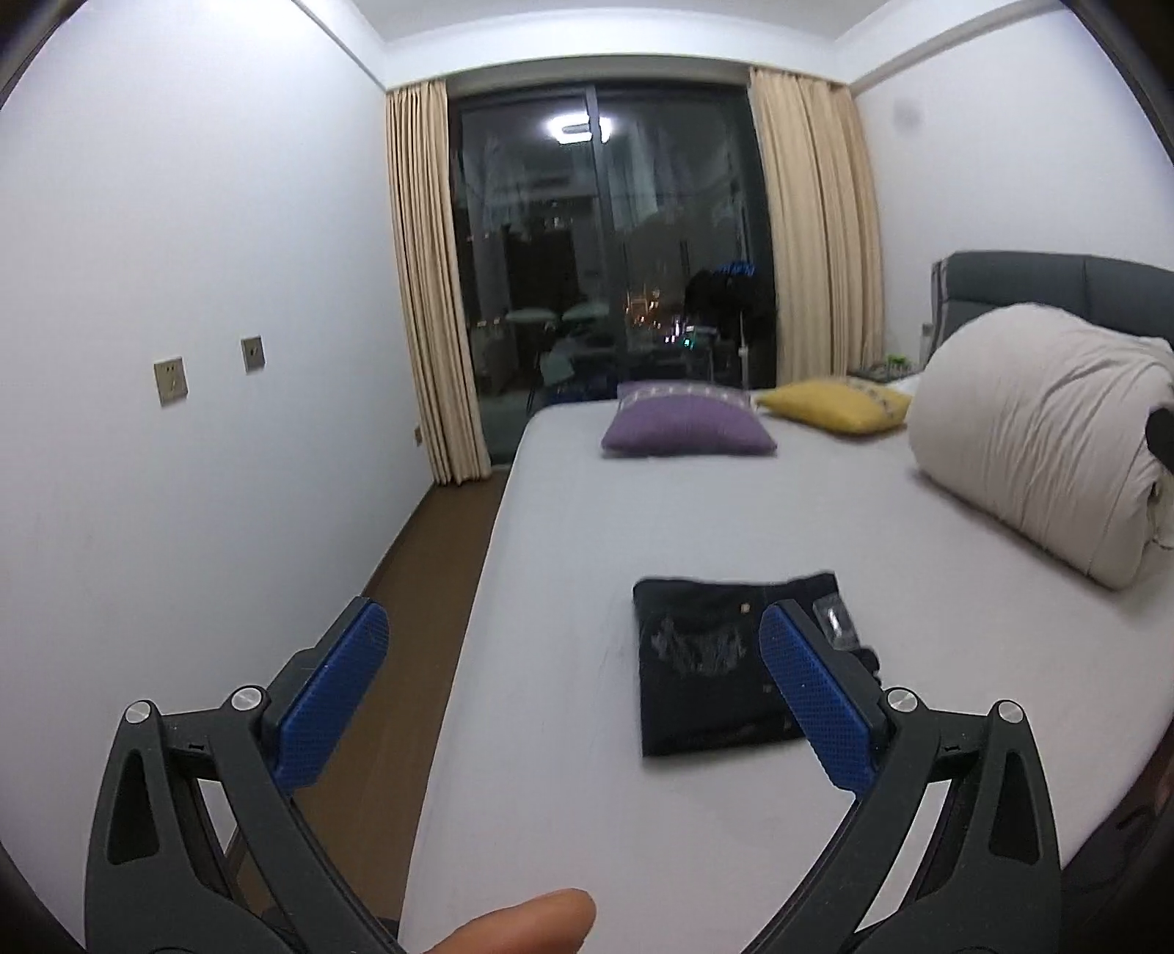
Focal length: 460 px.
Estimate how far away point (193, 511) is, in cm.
83.1
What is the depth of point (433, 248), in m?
2.33
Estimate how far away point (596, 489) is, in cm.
105.4
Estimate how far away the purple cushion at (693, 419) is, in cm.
126.5
